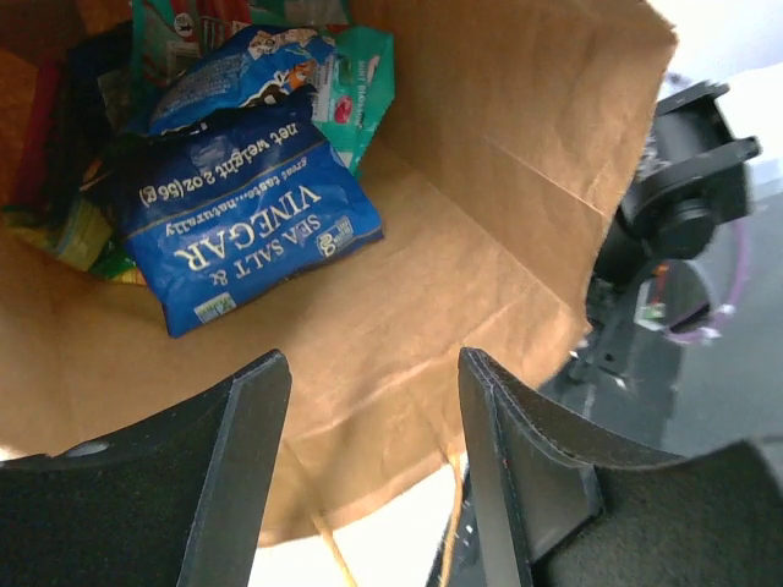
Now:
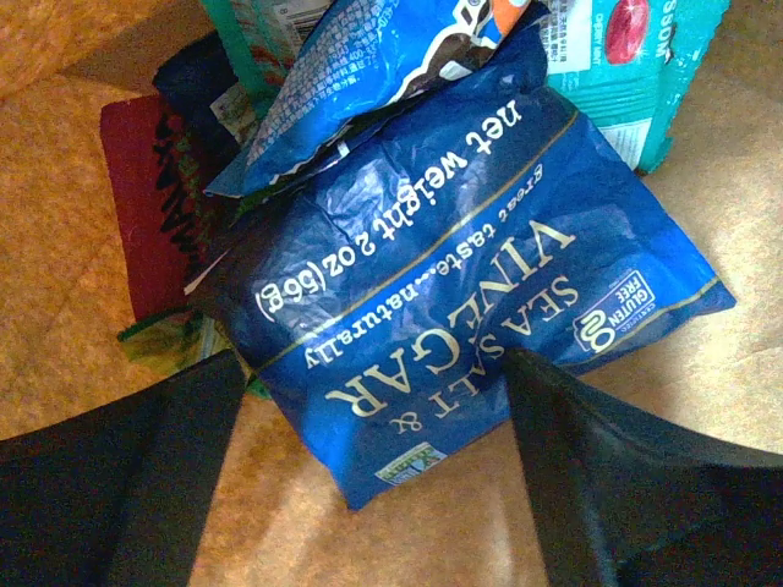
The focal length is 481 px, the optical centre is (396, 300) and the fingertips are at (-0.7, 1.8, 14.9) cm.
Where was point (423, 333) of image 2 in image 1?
[236, 224]
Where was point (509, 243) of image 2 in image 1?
[289, 194]
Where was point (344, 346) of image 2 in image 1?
[190, 226]
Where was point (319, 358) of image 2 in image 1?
[174, 231]
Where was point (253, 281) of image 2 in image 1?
[139, 183]
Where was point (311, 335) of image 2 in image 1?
[171, 217]
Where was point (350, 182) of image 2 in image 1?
[205, 144]
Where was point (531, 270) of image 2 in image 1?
[298, 210]
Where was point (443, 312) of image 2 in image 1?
[248, 216]
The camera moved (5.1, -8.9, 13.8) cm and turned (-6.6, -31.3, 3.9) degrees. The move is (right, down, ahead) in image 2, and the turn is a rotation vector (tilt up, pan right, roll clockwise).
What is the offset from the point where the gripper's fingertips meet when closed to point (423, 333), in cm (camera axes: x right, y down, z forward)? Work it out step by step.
Match in image 1: (236, 224)
Lens distortion: small
Without the rotation = (236, 224) rotated by (6.6, 31.3, -3.9) degrees = (499, 170)
Parallax in y = 170 - 333 = -163 px
Pixels from centre = 170 - 300 = -130 px
Depth = (focal length · move down - pixels from centre · move ahead) / parallax = (481 · (-8.9) - (-130) · 13.8) / (-163) = (-4280.9 - (-1794)) / (-163) = -2486.9 / (-163) = 15.3 cm
Right of the camera = (x - centre x) · depth / focal length = (423 - 396) · 15.3 / 481 = 0.9 cm
Down from the camera = (y - centre y) · depth / focal length = (333 - 300) · 15.3 / 481 = 1.0 cm
From the fingertips = (right, down, depth) - fingertips = (0.9, 1.0, 15.3) - (-0.7, 1.8, 14.9) = (1.6, -0.8, 0.4) cm
Is that point where the fingertips would close? maybe
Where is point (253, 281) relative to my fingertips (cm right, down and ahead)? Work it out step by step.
Match in image 1: (139, 183)
Lens distortion: small
Without the rotation = (139, 183) rotated by (6.6, 31.3, -3.9) degrees = (411, 147)
Parallax in x = 411 - 253 = 158 px
Pixels from centre = 411 - 396 = 15 px
Depth = (focal length · move right - pixels from centre · move ahead) / parallax = (481 · 5.1 - 15 · 13.8) / 158 = (2453.1 - 207) / 158 = 2246.1 / 158 = 14.2 cm
Right of the camera = (x - centre x) · depth / focal length = (253 - 396) · 14.2 / 481 = -4.2 cm
Down from the camera = (y - centre y) · depth / focal length = (281 - 300) · 14.2 / 481 = -0.6 cm
From the fingertips = (right, down, depth) - fingertips = (-4.2, -0.6, 14.2) - (-0.7, 1.8, 14.9) = (-3.5, -2.4, -0.7) cm
Is that point where the fingertips would close? no
